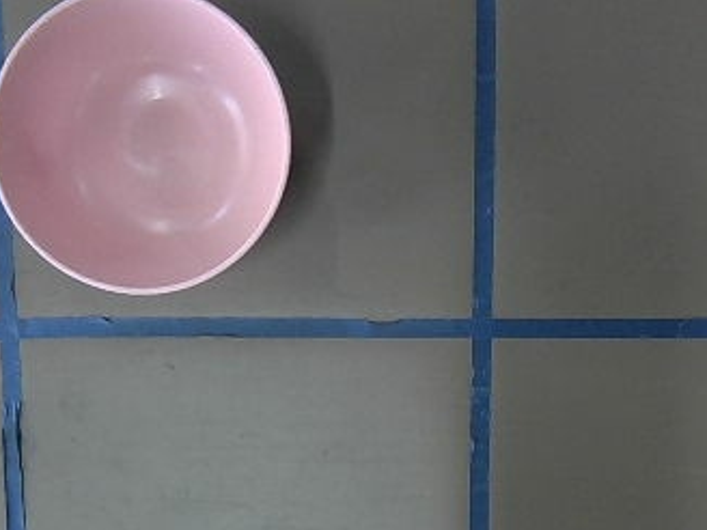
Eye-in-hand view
Operator: Is the pink bowl located at [139, 123] narrow enough to fit between fingers that open to 0.07 m? Yes or no?
Robot: No
Operator: hey, quick one: which side does the pink bowl located at [139, 123] need to scoot toward to be centred horizontally in the picture?
Robot: right
